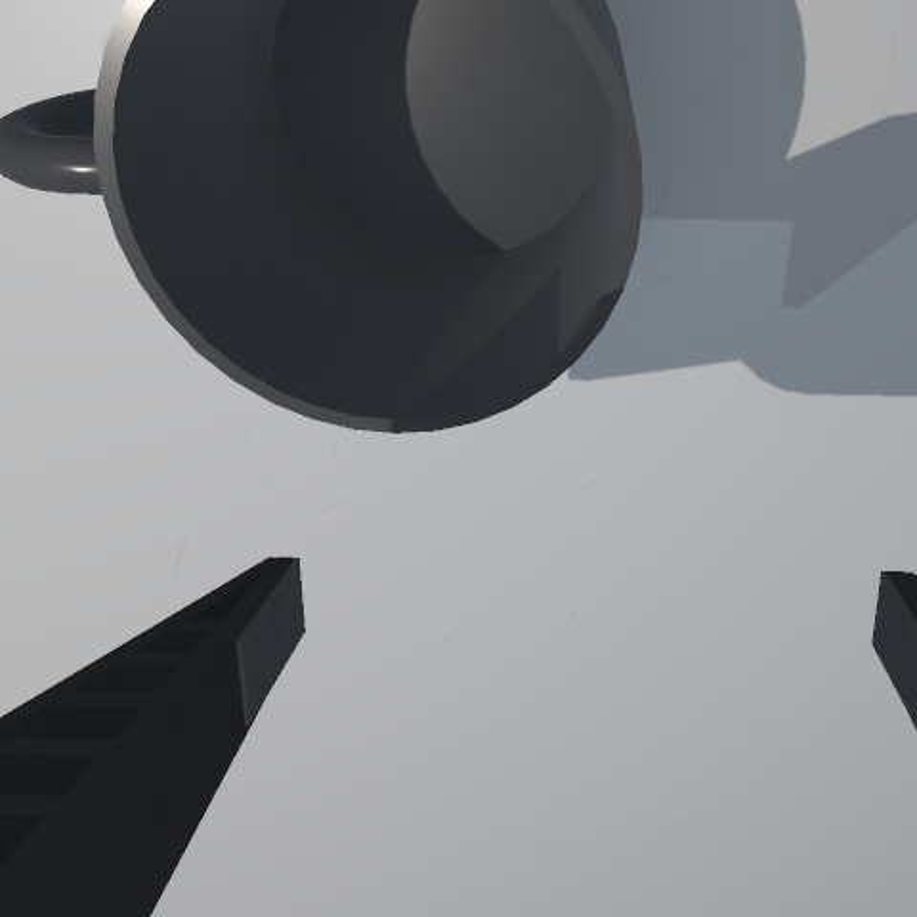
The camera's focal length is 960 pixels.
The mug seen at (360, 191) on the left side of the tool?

Yes.

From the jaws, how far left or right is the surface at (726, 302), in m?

Right: 0.038 meters.

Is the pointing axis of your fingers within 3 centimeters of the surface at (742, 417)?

No.

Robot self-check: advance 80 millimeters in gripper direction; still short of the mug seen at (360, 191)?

Yes.

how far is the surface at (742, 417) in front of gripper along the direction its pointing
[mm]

127 millimeters.

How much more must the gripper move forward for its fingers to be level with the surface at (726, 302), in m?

0.120 meters.

